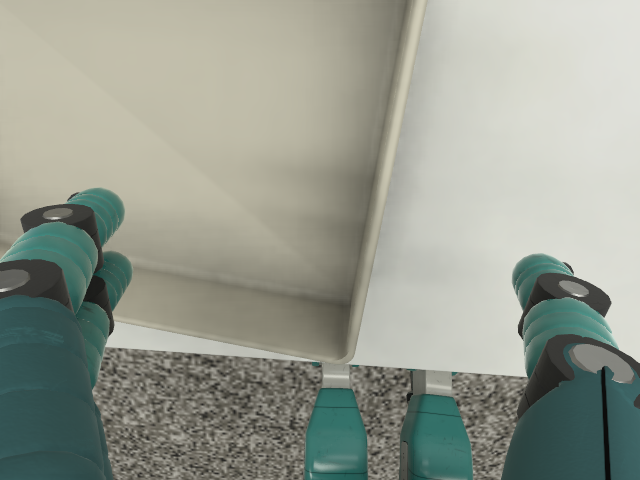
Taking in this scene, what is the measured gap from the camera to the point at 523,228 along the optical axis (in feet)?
0.74

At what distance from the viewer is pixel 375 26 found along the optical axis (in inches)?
5.92

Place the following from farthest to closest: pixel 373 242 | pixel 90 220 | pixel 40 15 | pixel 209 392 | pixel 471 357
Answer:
pixel 209 392 > pixel 471 357 > pixel 40 15 > pixel 373 242 > pixel 90 220

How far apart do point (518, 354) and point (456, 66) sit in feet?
0.67

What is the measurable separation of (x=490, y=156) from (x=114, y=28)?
198mm

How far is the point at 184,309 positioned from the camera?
18.3 cm

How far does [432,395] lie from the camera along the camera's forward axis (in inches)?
27.45

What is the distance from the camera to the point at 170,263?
0.21 m

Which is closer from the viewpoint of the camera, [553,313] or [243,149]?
[553,313]

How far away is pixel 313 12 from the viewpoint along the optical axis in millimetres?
151

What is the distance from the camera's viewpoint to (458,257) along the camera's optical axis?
235 mm

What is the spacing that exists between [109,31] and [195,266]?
12.0cm

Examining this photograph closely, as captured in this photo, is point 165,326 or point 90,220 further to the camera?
point 165,326

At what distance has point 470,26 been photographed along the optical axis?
0.594ft

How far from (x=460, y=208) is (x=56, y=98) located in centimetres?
22.3

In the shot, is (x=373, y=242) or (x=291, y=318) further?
(x=291, y=318)

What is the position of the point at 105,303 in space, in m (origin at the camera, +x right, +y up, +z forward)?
(-0.063, -0.019, 0.109)

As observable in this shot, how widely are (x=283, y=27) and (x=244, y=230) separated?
9.7 cm

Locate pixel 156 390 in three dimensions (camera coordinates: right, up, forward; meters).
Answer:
(-0.624, -0.574, 1.411)

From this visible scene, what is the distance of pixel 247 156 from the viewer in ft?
0.59

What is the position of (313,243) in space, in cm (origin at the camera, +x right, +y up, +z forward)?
(-0.3, -0.2, 19.4)

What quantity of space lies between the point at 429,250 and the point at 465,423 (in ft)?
4.98

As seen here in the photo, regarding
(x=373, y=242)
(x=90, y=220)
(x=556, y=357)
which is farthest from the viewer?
(x=373, y=242)
